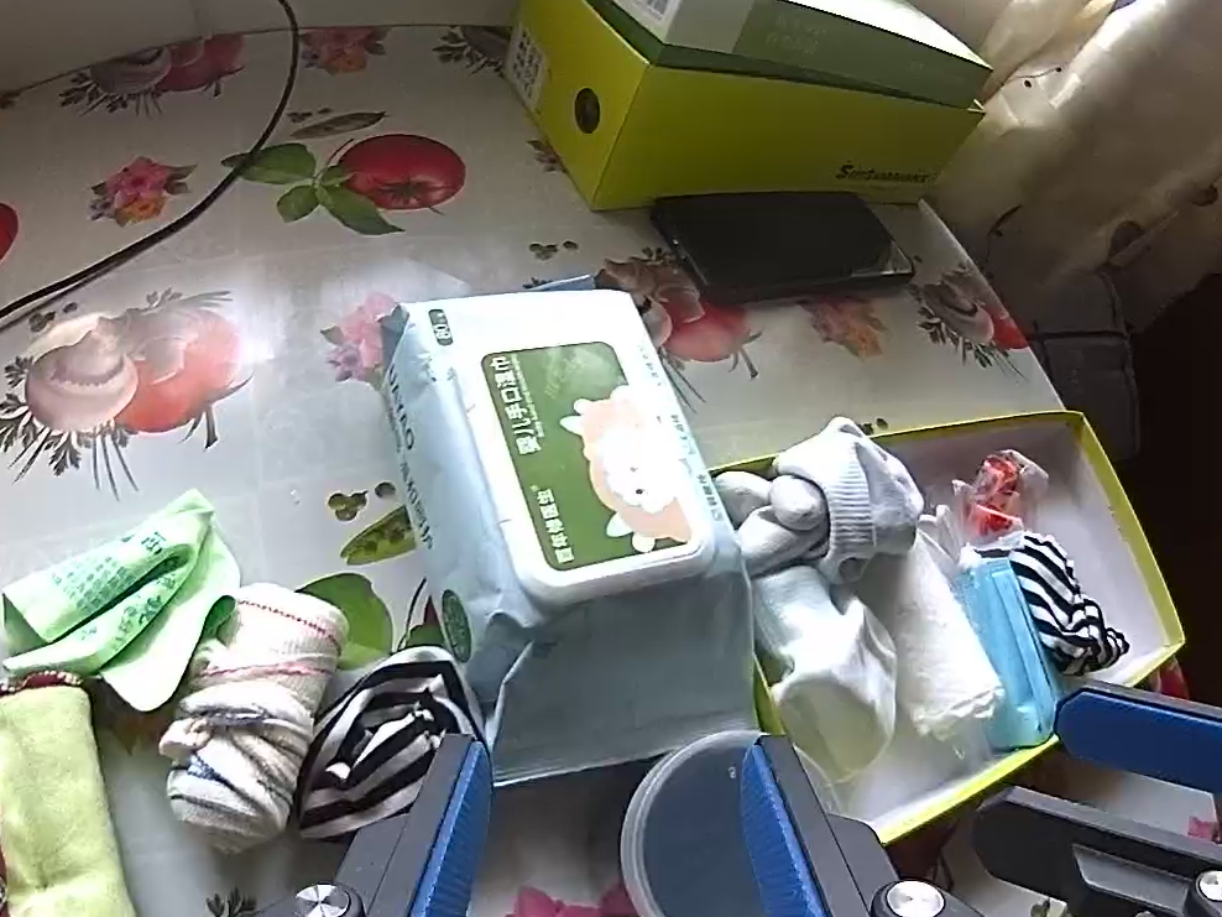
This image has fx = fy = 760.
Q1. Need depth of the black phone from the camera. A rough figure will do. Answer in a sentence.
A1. The distance between the camera and the black phone comes out to 39 cm.

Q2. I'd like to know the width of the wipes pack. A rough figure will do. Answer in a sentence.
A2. A grasp on the wipes pack requires a jaw opening of about 10 cm.

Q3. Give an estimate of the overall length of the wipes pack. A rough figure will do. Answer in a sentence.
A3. In real life, the wipes pack is about 17 cm long.

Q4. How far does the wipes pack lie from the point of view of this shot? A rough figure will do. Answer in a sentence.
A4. The distance from the camera to the wipes pack is 22 cm.

